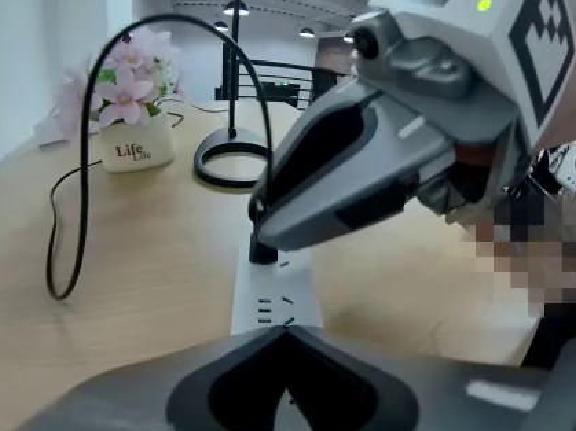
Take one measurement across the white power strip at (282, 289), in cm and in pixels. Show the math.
Real size ≈ 5.6 cm
Edges: (235, 289), (315, 289)
Size in the image = 315 − 235 = 80 px
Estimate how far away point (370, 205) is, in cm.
9.5
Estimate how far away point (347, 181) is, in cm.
9.7
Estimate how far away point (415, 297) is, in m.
0.168
